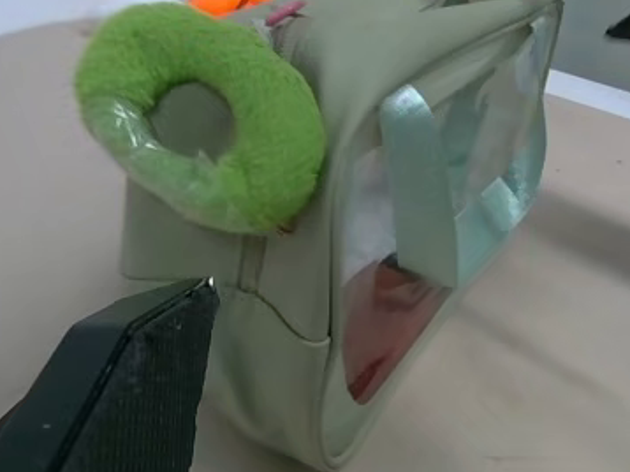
Of the spot at pixel 400,395 and the spot at pixel 203,71, the more distant from the viewpoint is the spot at pixel 400,395.
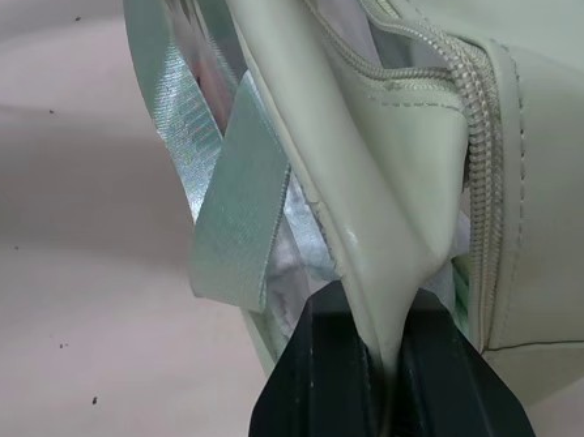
Of the spot at pixel 528,247 and the spot at pixel 188,421, the more distant from the viewpoint is the spot at pixel 188,421.
